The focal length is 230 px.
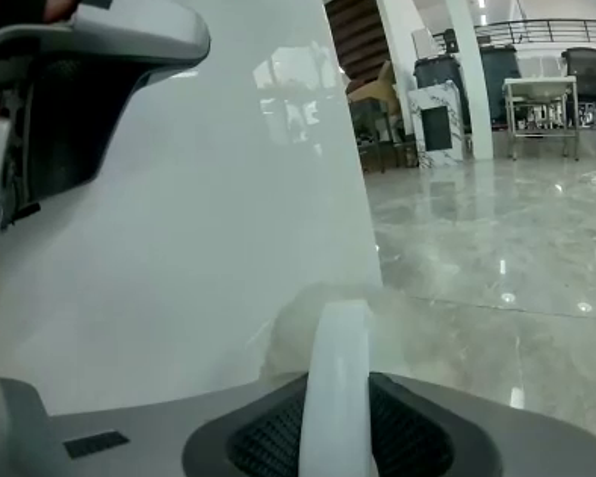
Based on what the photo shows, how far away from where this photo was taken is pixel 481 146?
76.03 inches

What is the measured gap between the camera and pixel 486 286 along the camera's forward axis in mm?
330

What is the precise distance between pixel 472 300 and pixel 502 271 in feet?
0.406

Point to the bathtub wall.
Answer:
(238, 185)

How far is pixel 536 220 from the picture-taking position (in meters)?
0.474

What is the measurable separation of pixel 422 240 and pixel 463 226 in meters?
0.159

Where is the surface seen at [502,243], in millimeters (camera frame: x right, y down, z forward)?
(513, 0, 436)

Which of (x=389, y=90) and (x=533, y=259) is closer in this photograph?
(x=533, y=259)

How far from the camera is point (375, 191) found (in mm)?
1513

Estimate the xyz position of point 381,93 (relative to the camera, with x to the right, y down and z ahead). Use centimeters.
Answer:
(97.3, -185.7, 252.3)

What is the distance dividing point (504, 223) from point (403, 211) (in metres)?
0.428

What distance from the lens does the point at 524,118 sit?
167.9cm

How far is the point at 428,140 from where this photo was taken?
199.7 cm

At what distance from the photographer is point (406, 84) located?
8.292 feet

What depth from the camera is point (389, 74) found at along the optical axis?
2562 millimetres

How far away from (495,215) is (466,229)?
16.9 centimetres

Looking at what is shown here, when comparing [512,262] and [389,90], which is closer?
[512,262]

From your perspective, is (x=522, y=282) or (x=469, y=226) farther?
(x=469, y=226)

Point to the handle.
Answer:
[341,335]
